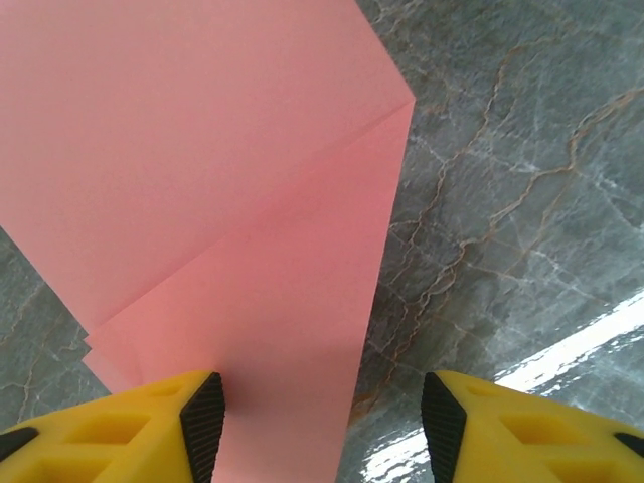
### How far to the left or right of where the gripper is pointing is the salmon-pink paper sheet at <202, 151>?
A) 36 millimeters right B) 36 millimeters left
B

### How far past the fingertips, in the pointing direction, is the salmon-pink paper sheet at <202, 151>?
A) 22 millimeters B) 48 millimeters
B

